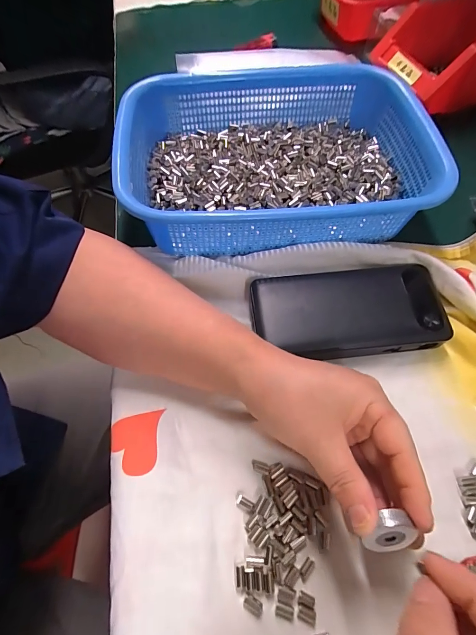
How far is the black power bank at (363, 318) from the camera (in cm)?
28.7
